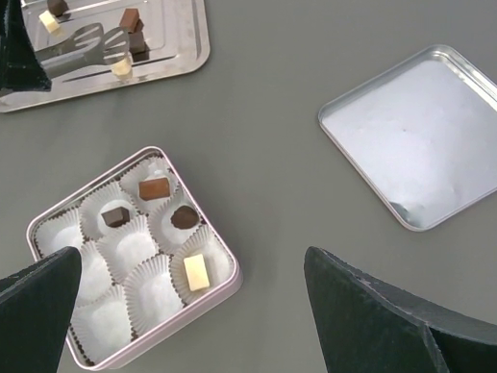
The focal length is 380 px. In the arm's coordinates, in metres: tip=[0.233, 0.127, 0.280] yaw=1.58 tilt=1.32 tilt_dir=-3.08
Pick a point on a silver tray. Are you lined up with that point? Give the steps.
Silver tray: pixel (422, 130)
Going straight down, the gripper lands at: (246, 331)
Offset right in the image ≈ 0.214 m
Offset up in the image ≈ 0.215 m
Image right, in the arm's axes = (cos(yaw), sin(yaw)) = (cos(1.58), sin(1.58)) = (-0.009, 1.000)
Image up, in the arm's axes = (-sin(yaw), cos(yaw)) = (-1.000, -0.009)
Move = offset right * image right + offset up * image up = 0.214 * (-0.009, 1.000) + 0.215 * (-1.000, -0.009) = (-0.217, 0.212) m
New position = tip + move = (0.233, 0.127) + (-0.217, 0.212) = (0.016, 0.339) m
Distance to move = sqrt((-0.217)^2 + 0.212^2) = 0.303 m
Lined up (within 0.02 m)? 0.303 >= 0.02, so no
